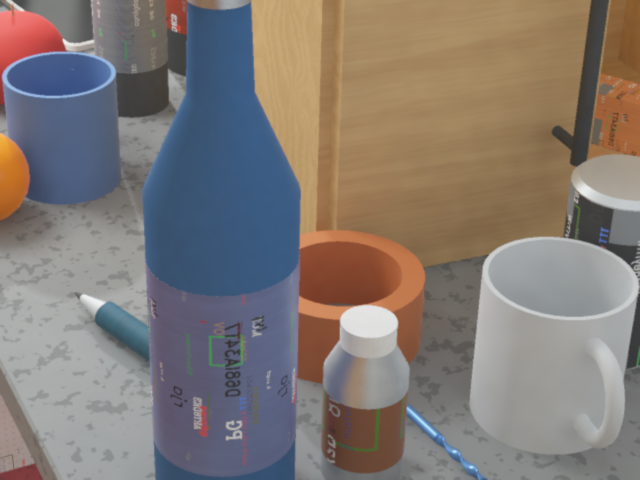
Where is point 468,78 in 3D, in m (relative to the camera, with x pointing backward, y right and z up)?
(-0.901, 0.095, 0.104)

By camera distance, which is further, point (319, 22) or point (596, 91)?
point (596, 91)

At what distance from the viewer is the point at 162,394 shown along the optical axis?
70.6 cm

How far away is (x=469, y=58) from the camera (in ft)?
2.93

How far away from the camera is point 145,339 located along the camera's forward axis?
0.86 m

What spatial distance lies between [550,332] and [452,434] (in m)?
0.10

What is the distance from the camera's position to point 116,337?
2.877 feet

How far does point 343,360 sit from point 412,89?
22.5cm

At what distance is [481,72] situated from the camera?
902 mm

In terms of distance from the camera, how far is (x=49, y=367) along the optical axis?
0.86 meters

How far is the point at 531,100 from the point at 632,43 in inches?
13.20

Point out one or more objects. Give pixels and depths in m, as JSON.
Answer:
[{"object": "mug", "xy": [550, 355], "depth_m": 0.765}]

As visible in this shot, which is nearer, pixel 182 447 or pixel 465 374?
pixel 182 447

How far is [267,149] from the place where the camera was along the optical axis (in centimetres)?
64.8

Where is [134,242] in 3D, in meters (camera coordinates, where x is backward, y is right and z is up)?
(-0.988, -0.131, -0.002)

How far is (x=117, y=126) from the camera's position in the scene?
104.2cm

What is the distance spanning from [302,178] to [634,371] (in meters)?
0.25

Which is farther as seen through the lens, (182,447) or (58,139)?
(58,139)
